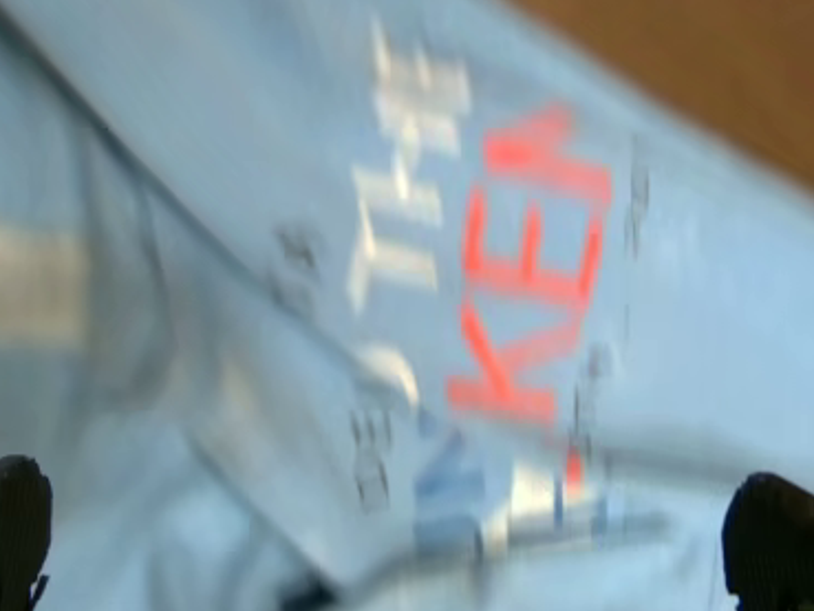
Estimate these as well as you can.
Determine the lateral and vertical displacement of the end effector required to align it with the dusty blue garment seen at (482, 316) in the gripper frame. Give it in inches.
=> 1.3 inches to the right; 2.7 inches down
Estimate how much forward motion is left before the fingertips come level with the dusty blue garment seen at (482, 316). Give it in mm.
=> Around 158 millimetres
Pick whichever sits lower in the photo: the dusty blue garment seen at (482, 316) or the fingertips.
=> The fingertips
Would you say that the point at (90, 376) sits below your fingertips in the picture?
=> No
